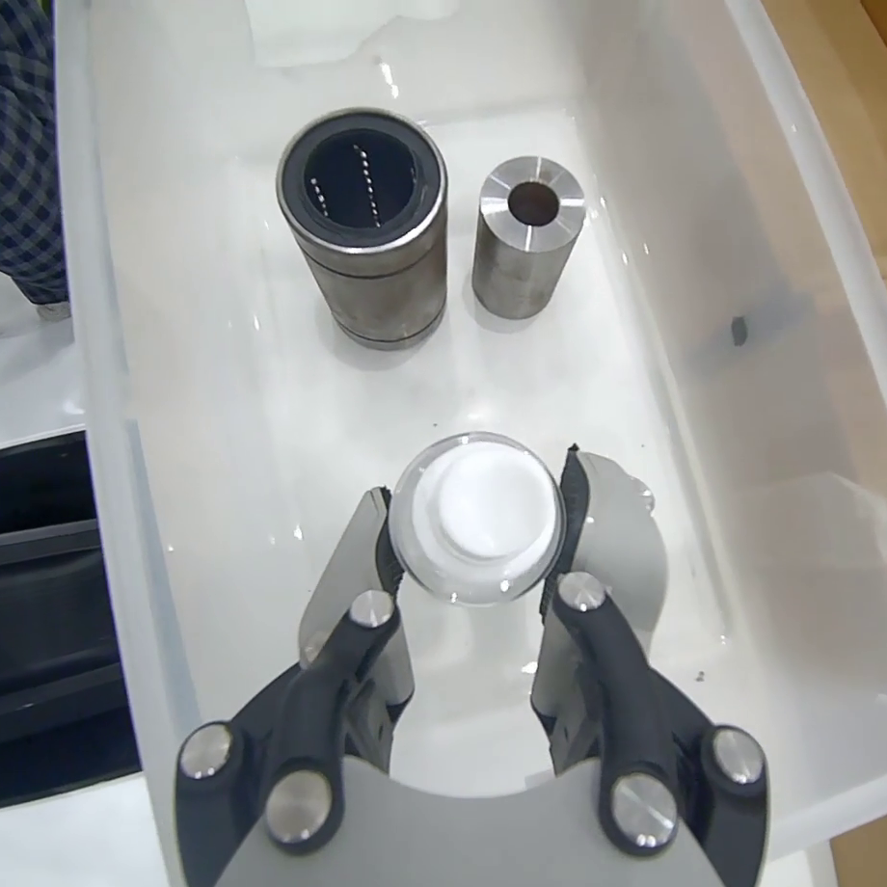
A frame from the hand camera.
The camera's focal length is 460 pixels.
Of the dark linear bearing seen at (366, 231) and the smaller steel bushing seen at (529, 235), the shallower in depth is the dark linear bearing.
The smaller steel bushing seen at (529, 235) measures 3.6 cm across.
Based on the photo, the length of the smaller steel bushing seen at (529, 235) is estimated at 6.0 cm.
